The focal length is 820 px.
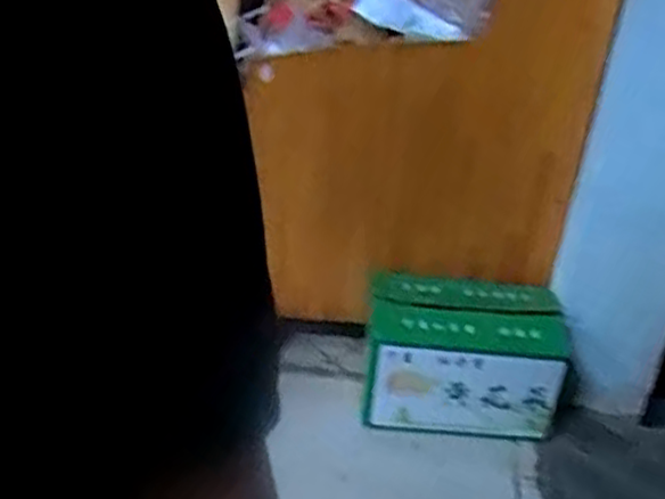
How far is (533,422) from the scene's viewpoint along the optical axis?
5.893 feet

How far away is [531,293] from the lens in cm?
189.6

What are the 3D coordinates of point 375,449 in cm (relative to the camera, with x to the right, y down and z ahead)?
(9.5, 44.2, 181.8)

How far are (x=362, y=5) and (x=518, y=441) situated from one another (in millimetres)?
1009

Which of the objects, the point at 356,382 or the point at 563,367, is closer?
the point at 563,367

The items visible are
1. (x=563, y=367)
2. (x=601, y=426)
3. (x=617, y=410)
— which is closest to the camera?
(x=563, y=367)

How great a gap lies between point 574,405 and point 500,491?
32.6 centimetres

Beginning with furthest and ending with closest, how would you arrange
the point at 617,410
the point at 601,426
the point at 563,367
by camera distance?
1. the point at 617,410
2. the point at 601,426
3. the point at 563,367

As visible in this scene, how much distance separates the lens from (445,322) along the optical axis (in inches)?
69.41

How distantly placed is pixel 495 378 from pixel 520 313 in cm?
16.5

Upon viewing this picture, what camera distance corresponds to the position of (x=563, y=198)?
1.888 m

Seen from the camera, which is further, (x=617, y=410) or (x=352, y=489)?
(x=617, y=410)

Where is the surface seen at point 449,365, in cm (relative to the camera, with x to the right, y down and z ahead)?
(24.4, 24.2, 171.1)

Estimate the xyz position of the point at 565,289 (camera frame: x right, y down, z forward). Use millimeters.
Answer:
(669, 116, 2336)

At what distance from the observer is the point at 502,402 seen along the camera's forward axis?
1.789 metres

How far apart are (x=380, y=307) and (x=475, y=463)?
1.300ft

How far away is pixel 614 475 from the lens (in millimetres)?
1772

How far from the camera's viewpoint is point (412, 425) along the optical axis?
1.815 metres

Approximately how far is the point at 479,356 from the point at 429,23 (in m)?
0.692

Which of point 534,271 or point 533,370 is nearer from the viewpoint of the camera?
point 533,370

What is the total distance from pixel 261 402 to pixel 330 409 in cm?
163.0

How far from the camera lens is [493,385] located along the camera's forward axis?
1761 mm

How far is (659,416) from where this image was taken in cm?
238.5
